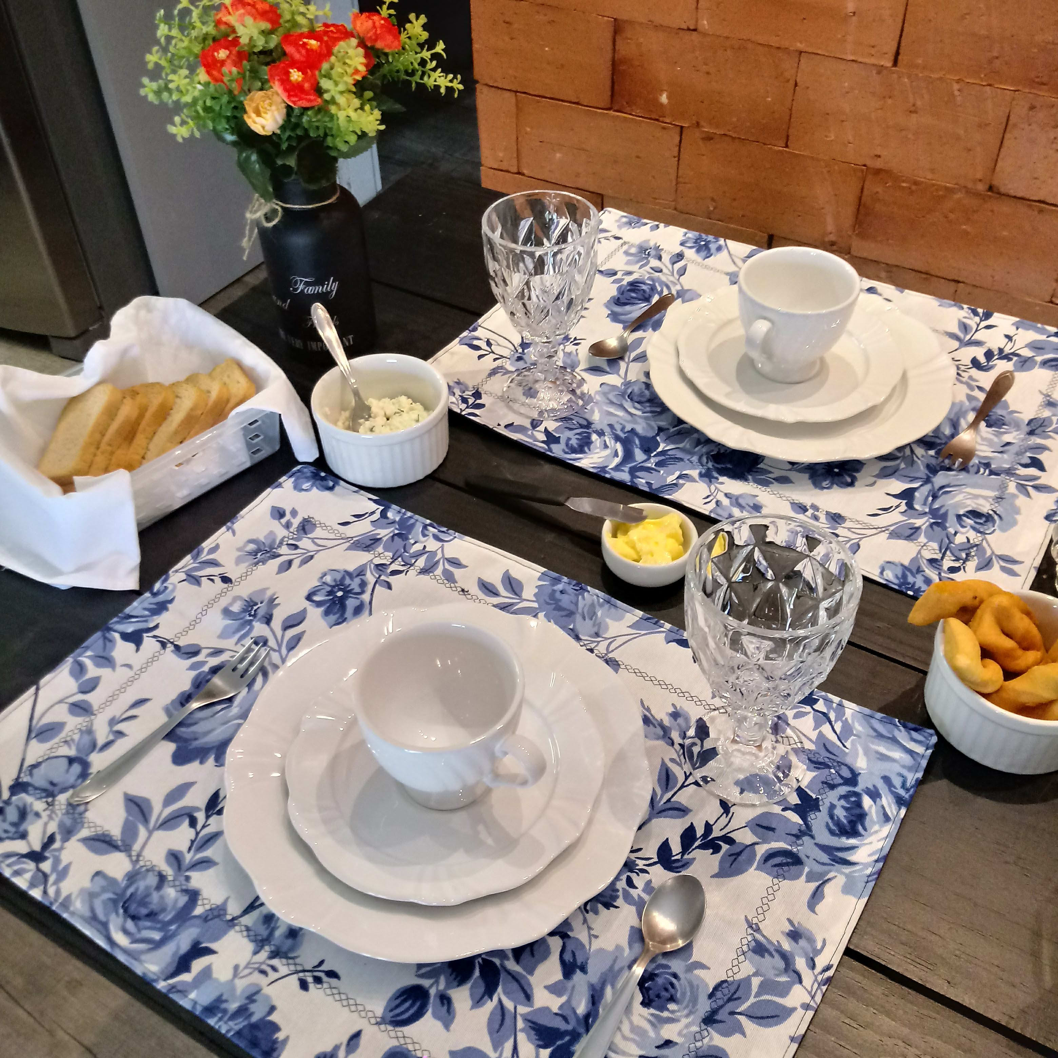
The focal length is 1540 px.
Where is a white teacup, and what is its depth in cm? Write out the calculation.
Pixel: (444, 712)
Endpoints: (389, 634), (497, 784)
Size in pixels = √((497 − 389)² + (784 − 634)²) = 185 px
Physical size ≈ 9.6 cm
Depth = focal length × physical size ÷ size in pixels = 1540 × 9.6 ÷ 185 = 79.9 cm
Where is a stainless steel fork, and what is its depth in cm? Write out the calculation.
Pixel: (202, 698)
Endpoints: (71, 802), (266, 647)
Size in pixels = √((266 − 71)² + (802 − 647)²) = 249 px
Physical size ≈ 14.1 cm
Depth = focal length × physical size ÷ size in pixels = 1540 × 14.1 ÷ 249 = 87.2 cm
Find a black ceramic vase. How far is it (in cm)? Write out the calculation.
Pixel: (318, 268)
Endpoints: (299, 181), (331, 365)
Size in pixels = √((331 − 299)² + (365 − 181)²) = 187 px
Physical size ≈ 13.2 cm
Depth = focal length × physical size ÷ size in pixels = 1540 × 13.2 ÷ 187 = 108.7 cm
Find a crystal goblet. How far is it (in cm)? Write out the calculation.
Pixel: (766, 640)
Endpoints: (747, 803), (779, 517)
Size in pixels = √((779 − 747)² + (803 − 517)²) = 288 px
Physical size ≈ 15.8 cm
Depth = focal length × physical size ÷ size in pixels = 1540 × 15.8 ÷ 288 = 84.5 cm
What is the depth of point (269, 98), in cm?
98.7
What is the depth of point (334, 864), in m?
0.765
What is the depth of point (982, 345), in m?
1.133
